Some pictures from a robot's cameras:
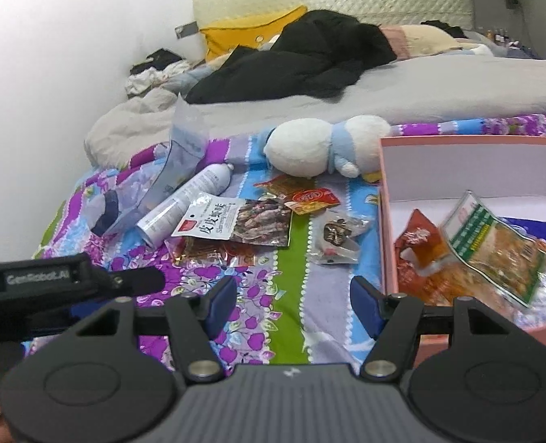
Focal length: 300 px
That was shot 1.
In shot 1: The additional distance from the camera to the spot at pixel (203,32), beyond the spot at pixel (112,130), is 73.3 cm.
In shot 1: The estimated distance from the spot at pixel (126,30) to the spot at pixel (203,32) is 57.5 cm.
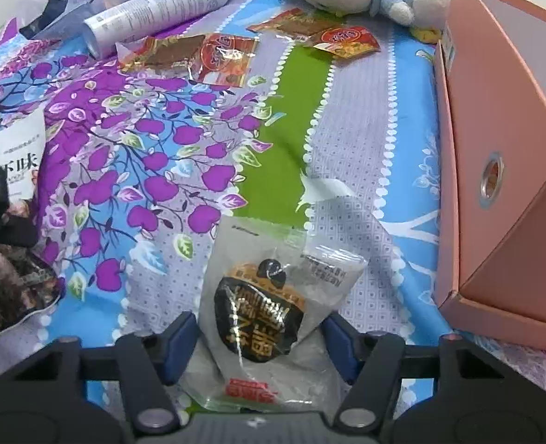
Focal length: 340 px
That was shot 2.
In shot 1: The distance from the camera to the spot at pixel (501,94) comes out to 54.3 cm.
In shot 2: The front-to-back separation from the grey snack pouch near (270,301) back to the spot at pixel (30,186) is 9.0 cm.
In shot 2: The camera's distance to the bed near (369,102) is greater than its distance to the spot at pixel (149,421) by 22.5 cm.
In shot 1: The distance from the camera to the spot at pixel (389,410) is 4.3 cm.
